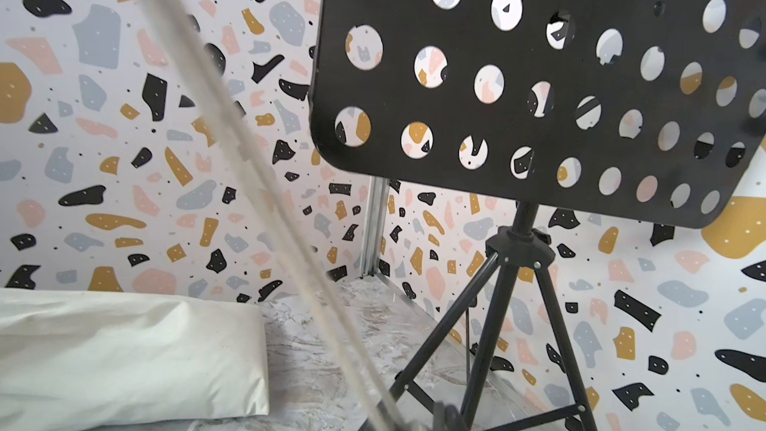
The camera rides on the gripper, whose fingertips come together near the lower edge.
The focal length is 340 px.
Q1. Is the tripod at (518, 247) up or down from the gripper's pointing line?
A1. down

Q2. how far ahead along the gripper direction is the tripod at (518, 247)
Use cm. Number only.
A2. 21.4

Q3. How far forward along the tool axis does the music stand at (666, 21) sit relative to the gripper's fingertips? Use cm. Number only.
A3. 22.4

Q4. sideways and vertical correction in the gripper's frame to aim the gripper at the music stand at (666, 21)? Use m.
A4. 0.179 to the right, 0.104 up

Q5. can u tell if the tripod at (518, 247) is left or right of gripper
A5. right

